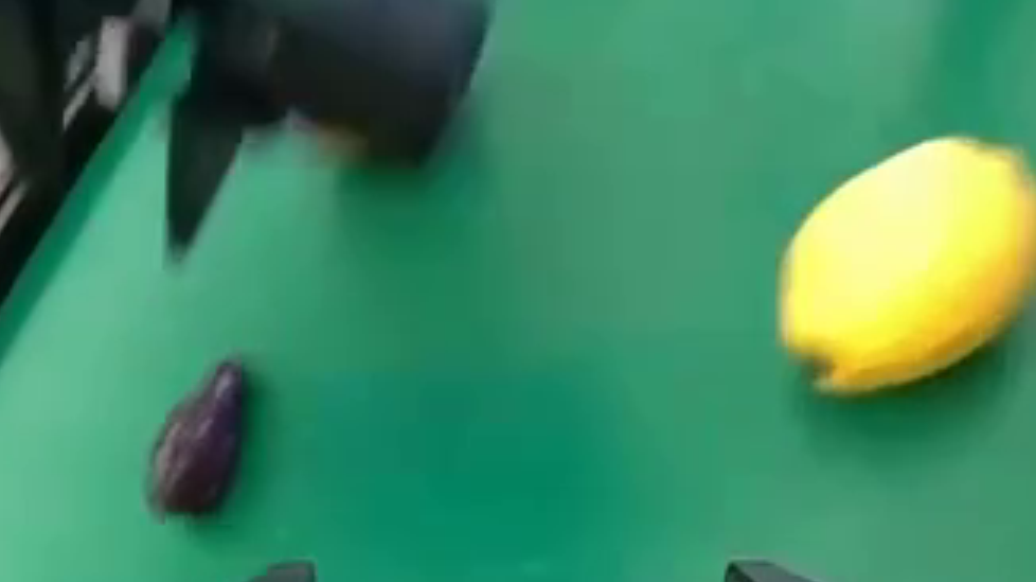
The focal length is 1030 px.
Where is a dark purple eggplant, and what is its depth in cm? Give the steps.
Location: (198, 450)
Opposite edges: (164, 430), (239, 445)
Size in the image = sqrt((239 - 164)^2 + (445 - 430)^2) = 76 px
Physical size ≈ 2.3 cm
Depth = focal length * physical size / size in the image = 1030 * 2.3 / 76 = 31.2 cm
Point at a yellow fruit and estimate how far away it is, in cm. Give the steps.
Location: (916, 249)
Opposite edges: (863, 172), (961, 358)
Size in the image = sqrt((961 - 863)^2 + (358 - 172)^2) = 210 px
Physical size ≈ 5.0 cm
Depth = focal length * physical size / size in the image = 1030 * 5.0 / 210 = 24.5 cm
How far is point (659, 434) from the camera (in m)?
0.28
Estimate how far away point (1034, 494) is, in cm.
23.8
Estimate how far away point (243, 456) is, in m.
0.32
